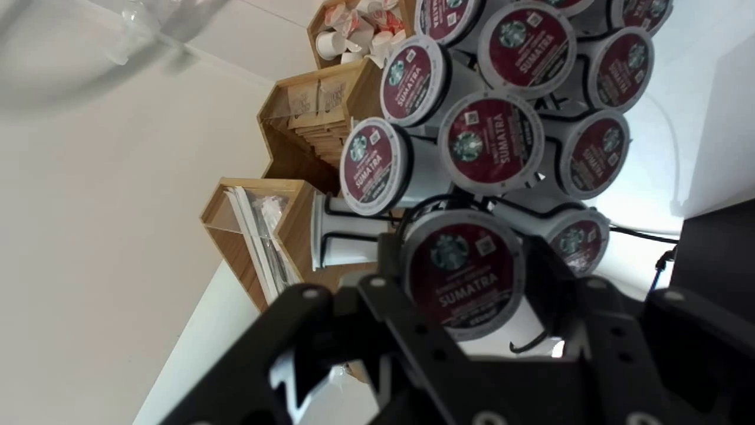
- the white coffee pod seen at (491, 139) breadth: 49 millimeters.
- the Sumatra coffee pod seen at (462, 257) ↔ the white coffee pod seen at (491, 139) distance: 75 millimeters.
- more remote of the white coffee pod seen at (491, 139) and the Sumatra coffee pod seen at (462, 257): The white coffee pod.
